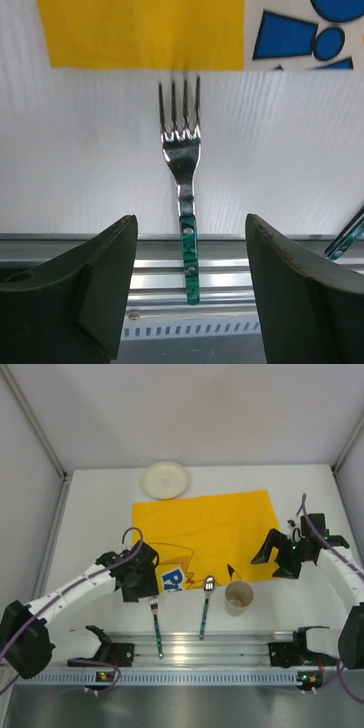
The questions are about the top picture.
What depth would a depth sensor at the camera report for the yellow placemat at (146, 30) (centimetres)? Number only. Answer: 14.4
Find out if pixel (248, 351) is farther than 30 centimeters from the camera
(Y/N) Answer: Y
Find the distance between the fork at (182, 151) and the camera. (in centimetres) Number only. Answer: 18.5
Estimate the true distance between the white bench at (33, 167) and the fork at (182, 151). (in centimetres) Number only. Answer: 9.4
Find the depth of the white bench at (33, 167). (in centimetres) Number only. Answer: 18.6
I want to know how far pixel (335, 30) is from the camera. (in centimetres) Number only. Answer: 15.3
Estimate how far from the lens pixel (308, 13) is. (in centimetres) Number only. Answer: 14.7
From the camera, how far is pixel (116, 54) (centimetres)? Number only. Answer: 15.0
